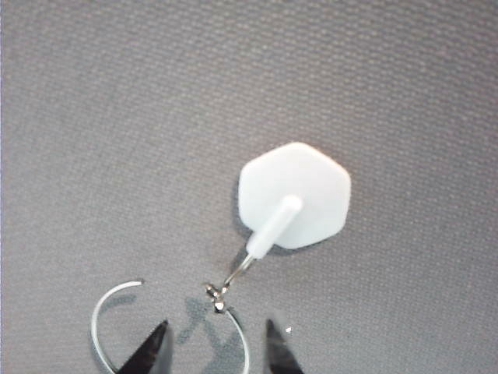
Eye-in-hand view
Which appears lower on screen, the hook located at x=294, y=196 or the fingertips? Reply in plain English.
In the photo, the fingertips appear lower than the hook located at x=294, y=196.
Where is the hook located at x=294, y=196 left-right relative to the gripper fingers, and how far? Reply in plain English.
The TCP must translate sideways to align with the hook located at x=294, y=196, by 2.0 cm to the right.
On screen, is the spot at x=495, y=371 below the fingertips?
Yes.
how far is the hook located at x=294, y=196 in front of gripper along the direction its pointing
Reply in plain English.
Only counting the approach direction, the hook located at x=294, y=196 is forward of the fingertip plane by 1.8 cm.
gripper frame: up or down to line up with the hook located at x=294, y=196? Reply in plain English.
In the tool frame, the vertical direction toward the hook located at x=294, y=196 is up.
